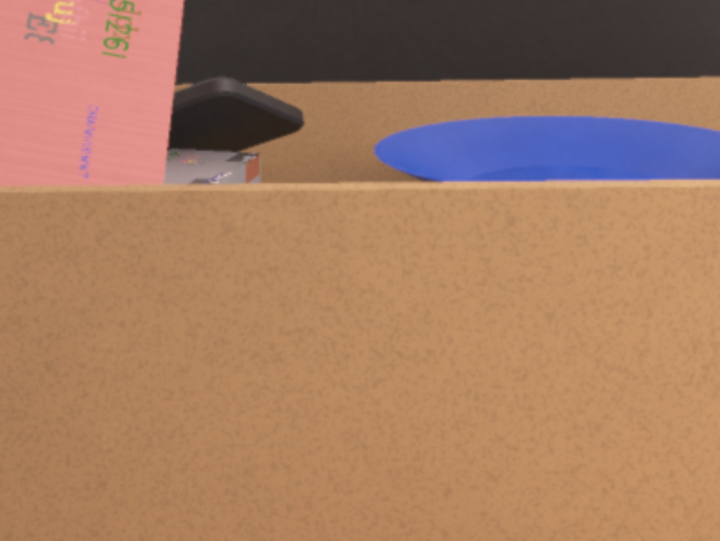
The box at (22,6) and the plate at (572,151): which is further from the camera? the plate
Is the point at (702,73) or the point at (530,316) the nearer one? the point at (530,316)
Depth of the point at (95,55) minus depth of the point at (693,186), in mm? 99 millimeters
How far back from the point at (109,456) is the point at (365,178) along the optical axis, in mm? 374 millimeters
